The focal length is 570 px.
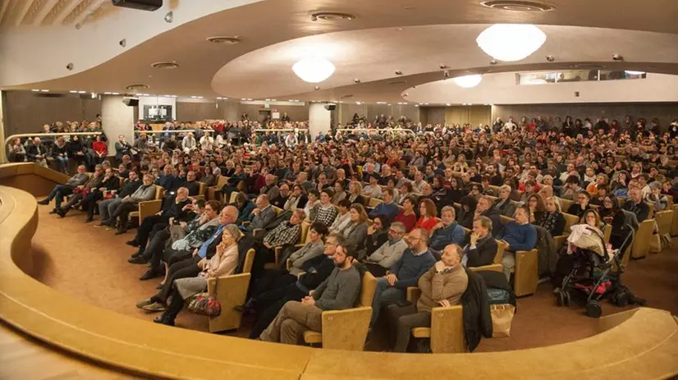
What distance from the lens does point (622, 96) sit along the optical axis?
22.4m

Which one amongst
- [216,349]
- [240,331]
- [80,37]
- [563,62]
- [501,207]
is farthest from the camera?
[563,62]

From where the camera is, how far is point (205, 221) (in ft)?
21.8

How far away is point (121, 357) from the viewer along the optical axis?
1.83 meters

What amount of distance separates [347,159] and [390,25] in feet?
17.1

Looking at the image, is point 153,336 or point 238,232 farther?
point 238,232

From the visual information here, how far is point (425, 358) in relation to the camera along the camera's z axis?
1999 millimetres

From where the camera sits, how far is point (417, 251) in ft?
15.8

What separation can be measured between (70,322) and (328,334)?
7.04ft

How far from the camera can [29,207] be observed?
591 centimetres

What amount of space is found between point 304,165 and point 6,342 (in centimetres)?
1003

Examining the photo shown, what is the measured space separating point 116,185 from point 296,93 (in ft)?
30.4

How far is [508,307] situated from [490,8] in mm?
3551

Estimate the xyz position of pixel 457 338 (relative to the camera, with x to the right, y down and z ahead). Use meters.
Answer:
(0.85, 1.07, 4.07)

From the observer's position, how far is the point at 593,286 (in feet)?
18.3

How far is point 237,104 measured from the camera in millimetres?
30250

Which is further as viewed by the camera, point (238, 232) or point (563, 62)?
point (563, 62)

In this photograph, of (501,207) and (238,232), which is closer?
(238,232)

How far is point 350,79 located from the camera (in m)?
16.2

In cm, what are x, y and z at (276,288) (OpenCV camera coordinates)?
(-57, 90, 516)

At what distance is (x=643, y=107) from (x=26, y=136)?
881 inches

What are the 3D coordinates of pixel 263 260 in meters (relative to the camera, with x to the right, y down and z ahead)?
(-0.72, 0.67, 5.39)

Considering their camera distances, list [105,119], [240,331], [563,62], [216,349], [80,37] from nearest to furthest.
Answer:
[216,349] < [240,331] < [80,37] < [563,62] < [105,119]
